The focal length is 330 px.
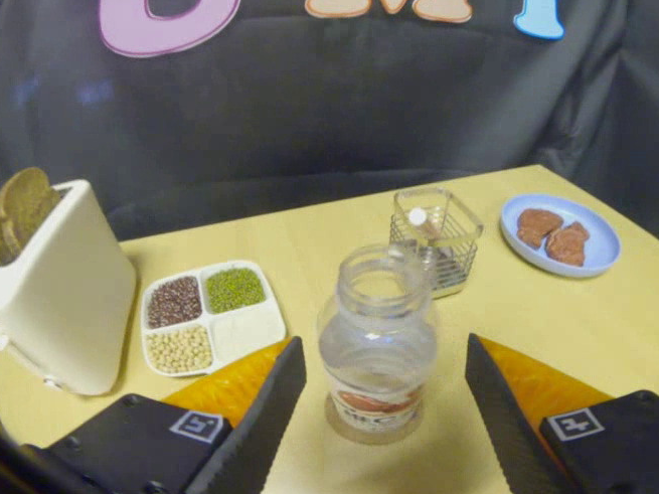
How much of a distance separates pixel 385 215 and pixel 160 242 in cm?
34.0

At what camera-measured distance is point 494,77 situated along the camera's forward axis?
548 millimetres

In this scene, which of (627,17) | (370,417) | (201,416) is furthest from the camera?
(627,17)

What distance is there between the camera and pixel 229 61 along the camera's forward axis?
437 millimetres

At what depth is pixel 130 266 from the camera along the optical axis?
359mm

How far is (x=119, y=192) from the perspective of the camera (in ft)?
1.754

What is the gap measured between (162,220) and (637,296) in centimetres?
81.8

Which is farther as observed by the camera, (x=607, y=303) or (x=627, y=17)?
(x=627, y=17)

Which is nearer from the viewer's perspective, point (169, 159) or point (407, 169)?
point (169, 159)

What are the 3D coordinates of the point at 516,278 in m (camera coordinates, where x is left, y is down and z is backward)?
(-0.229, 0.049, -0.361)

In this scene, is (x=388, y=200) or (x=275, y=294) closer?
(x=275, y=294)

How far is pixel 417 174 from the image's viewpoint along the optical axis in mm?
666

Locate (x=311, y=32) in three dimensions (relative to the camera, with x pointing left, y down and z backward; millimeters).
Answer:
(50, -393, -430)

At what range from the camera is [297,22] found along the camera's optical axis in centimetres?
41.2

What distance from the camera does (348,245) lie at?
418 millimetres

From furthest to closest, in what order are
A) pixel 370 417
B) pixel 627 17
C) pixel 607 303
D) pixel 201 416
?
pixel 627 17, pixel 607 303, pixel 370 417, pixel 201 416

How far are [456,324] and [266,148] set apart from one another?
454 millimetres

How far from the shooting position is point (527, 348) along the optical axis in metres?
0.281

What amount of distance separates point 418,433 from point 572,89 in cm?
93.7

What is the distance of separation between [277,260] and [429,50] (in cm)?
49.9

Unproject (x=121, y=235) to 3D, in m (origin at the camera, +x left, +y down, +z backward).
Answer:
(0.443, -0.014, -0.594)

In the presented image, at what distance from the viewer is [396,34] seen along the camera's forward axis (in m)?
0.456

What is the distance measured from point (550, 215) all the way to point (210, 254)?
50.5 cm
